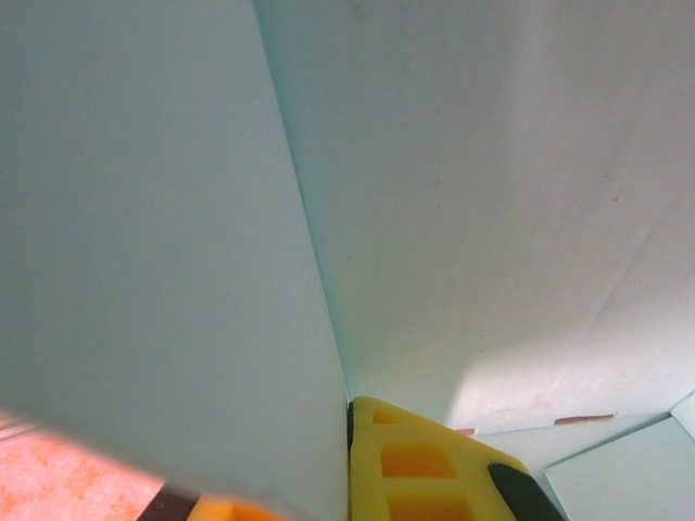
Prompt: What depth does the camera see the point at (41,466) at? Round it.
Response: 69 cm

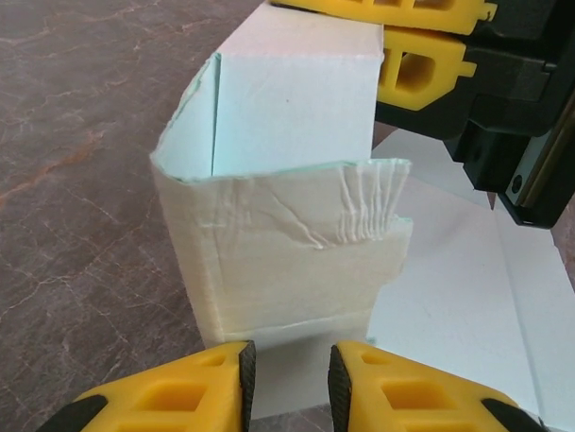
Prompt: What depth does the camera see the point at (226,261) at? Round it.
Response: 7 cm

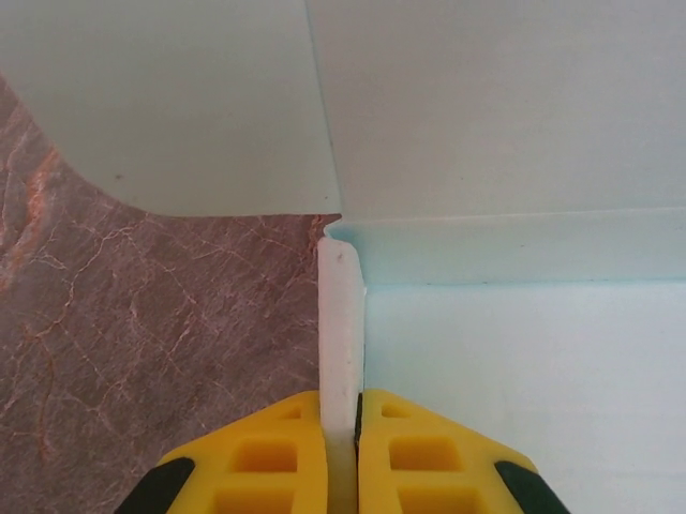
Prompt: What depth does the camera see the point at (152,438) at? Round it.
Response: 12 cm

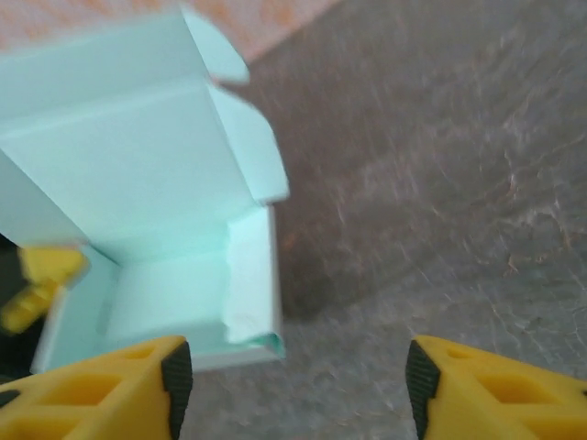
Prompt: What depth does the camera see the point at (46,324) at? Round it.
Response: 28 cm

